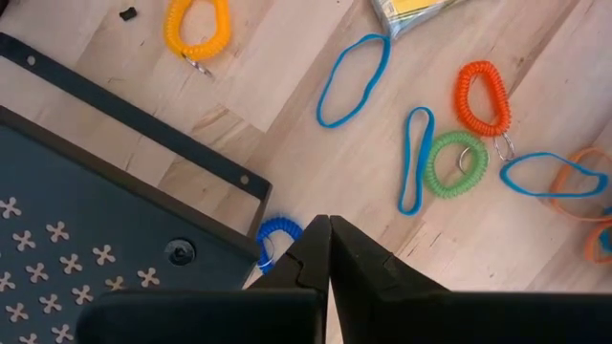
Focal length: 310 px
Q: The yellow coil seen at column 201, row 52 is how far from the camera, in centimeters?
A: Approx. 21 centimeters.
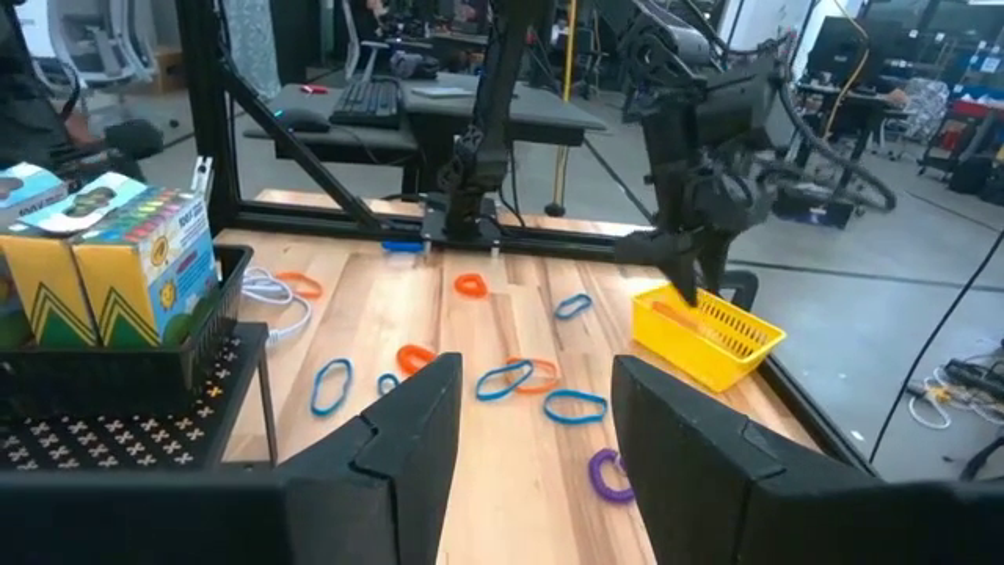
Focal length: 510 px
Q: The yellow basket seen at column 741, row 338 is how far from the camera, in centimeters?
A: Approx. 62 centimeters.
